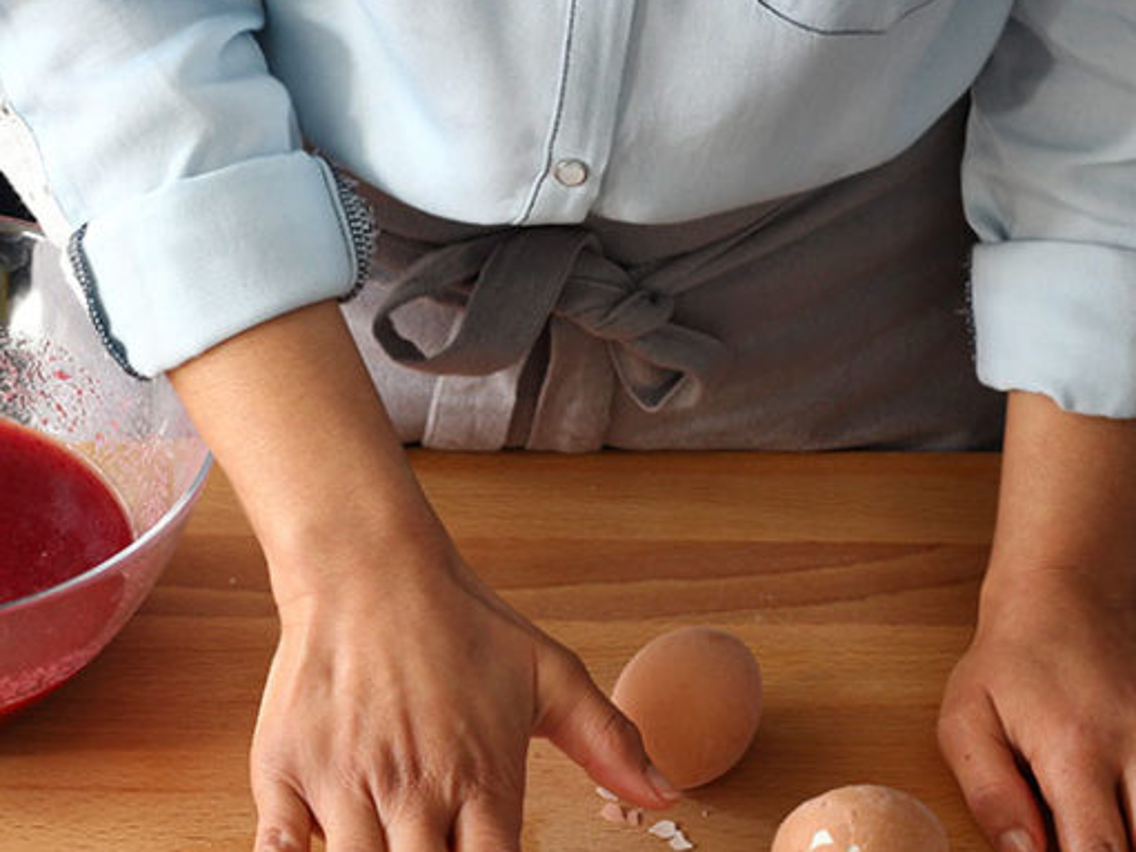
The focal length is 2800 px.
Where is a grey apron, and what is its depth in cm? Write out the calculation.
Location: (690, 325)
Edges: (356, 339), (965, 308)
Apparent size = √((965 - 356)² + (339 - 308)²) = 610 px
Actual size ≈ 23.0 cm
Distance from the camera = focal length × actual size / apparent size = 2800 × 23.0 / 610 = 105.6 cm
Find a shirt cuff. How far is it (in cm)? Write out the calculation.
Location: (221, 256)
Edges: (90, 303), (365, 205)
Apparent size = √((365 - 90)² + (303 - 205)²) = 292 px
Actual size ≈ 9.1 cm
Distance from the camera = focal length × actual size / apparent size = 2800 × 9.1 / 292 = 87.3 cm
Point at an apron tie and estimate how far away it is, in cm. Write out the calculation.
Location: (559, 310)
Edges: (394, 288), (728, 350)
Apparent size = √((728 - 394)² + (350 - 288)²) = 340 px
Actual size ≈ 12.3 cm
Distance from the camera = focal length × actual size / apparent size = 2800 × 12.3 / 340 = 101.3 cm
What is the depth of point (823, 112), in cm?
93.5
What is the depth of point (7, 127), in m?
0.890
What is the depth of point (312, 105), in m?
0.940
